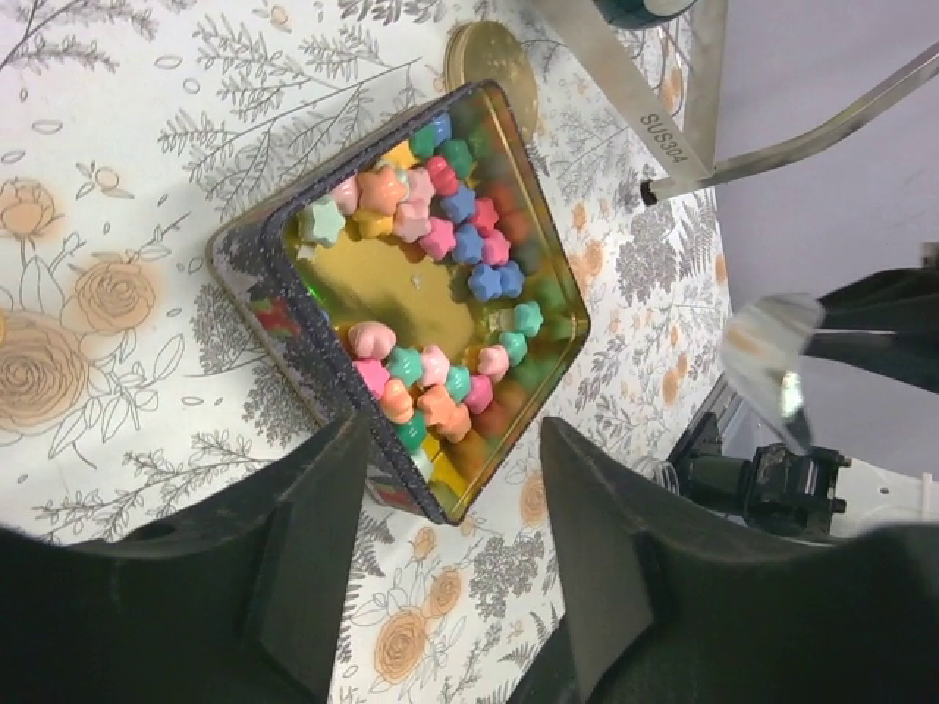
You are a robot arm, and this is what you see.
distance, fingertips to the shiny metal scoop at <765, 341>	18.3 cm
